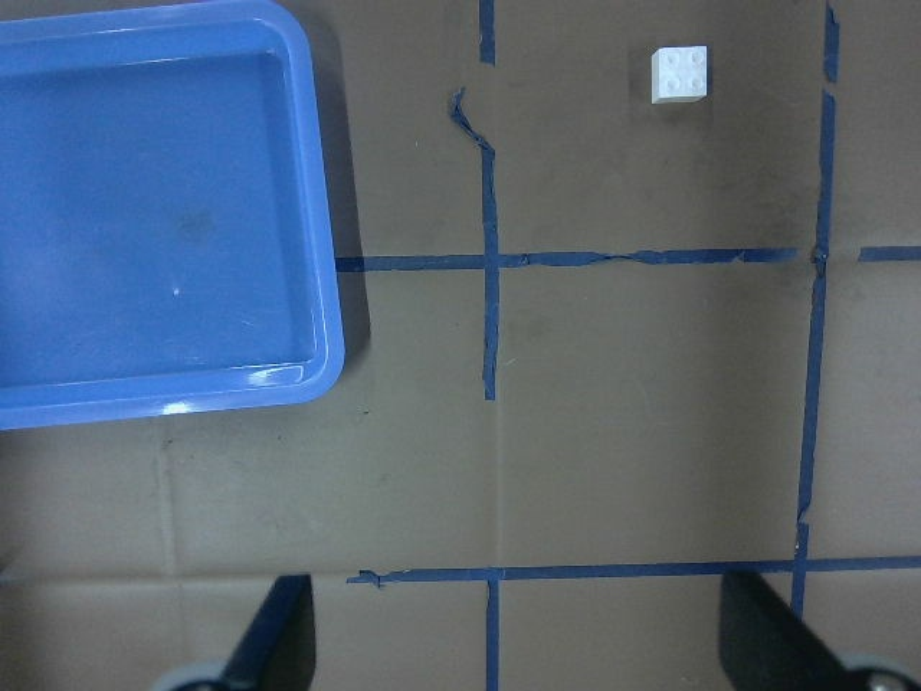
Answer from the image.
Operator: Distance of the white block from the gripper fingertips? A rough figure will do. Use a full sentence.
Robot: Right now, the white block is 39 cm from the gripper tips.
